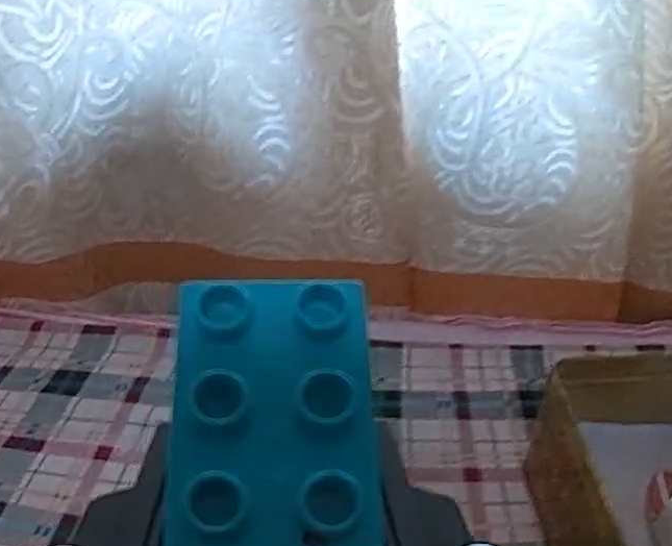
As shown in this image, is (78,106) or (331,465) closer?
(331,465)

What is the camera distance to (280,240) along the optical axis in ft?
1.256

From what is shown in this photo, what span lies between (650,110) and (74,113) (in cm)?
35.7

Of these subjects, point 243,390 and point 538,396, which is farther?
point 538,396

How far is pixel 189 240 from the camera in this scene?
406 mm

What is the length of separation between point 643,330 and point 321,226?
0.223 meters

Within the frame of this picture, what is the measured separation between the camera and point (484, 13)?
316 millimetres

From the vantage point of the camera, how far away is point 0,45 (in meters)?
0.312

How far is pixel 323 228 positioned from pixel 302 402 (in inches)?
11.36

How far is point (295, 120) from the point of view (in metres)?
0.343

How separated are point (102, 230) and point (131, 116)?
8.0 cm

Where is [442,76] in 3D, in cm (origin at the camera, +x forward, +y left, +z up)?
(34.0, -6.0, 10.9)

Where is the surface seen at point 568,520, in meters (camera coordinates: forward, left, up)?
(0.213, -0.088, -0.090)

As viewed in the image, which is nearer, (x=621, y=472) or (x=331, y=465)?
(x=331, y=465)

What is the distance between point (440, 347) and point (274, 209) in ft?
0.414

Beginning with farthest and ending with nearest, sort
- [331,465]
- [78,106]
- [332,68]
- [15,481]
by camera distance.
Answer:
1. [78,106]
2. [332,68]
3. [15,481]
4. [331,465]

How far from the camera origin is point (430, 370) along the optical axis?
1.143 ft

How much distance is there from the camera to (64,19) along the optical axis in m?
0.331

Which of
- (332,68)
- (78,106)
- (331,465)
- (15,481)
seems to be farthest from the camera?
(78,106)

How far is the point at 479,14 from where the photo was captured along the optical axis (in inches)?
12.47

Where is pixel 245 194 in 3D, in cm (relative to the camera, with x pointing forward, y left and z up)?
(37.4, 5.3, 4.7)

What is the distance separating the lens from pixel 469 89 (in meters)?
0.337

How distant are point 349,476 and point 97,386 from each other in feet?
0.887
